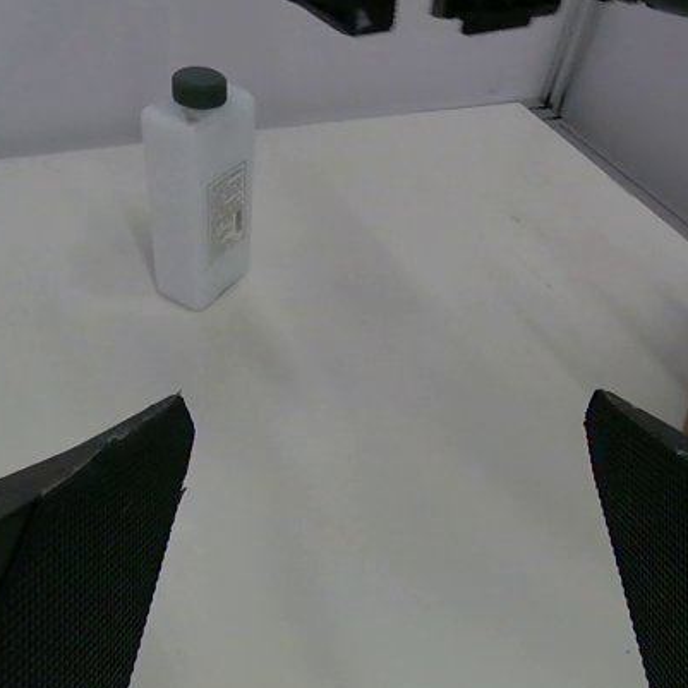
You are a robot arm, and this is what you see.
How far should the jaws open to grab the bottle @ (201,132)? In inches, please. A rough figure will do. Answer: Around 3 inches.
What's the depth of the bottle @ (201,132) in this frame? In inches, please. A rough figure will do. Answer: Around 17 inches.
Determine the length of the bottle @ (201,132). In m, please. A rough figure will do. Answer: Around 0.18 metres.
